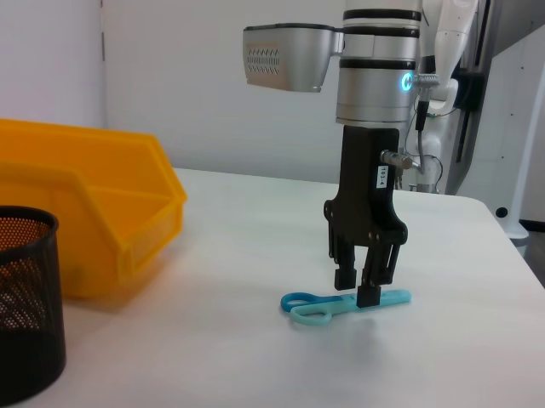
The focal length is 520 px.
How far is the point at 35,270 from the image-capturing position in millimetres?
315

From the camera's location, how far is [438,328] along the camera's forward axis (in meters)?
0.436

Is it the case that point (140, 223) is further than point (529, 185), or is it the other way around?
point (529, 185)

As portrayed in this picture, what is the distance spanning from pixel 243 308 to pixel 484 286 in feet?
0.806

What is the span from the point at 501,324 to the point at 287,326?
18.7 cm

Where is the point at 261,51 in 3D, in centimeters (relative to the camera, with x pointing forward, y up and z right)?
(34.8, 10.4, -0.3)

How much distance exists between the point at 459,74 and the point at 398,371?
1698 mm

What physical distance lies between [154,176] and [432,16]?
166.3cm

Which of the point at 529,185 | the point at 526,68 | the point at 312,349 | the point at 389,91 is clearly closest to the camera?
the point at 389,91

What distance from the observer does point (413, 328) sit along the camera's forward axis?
434 mm

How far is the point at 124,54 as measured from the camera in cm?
86.2

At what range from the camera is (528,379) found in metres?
0.379

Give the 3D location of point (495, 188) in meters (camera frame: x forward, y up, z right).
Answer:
(2.029, 0.070, 0.885)

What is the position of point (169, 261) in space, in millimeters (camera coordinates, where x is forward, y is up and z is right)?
(526, -56, -98)

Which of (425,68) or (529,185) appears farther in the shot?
(529,185)

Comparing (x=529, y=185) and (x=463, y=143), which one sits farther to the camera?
(x=529, y=185)

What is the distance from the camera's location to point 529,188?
90.45 inches

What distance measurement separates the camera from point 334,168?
865mm

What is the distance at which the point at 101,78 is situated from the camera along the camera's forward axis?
2.868ft

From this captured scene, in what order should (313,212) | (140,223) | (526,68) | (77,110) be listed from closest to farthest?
(140,223), (313,212), (77,110), (526,68)

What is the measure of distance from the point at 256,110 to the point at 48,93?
12.46 inches

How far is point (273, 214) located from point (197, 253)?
0.154 meters

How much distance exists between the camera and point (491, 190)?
2.035 meters
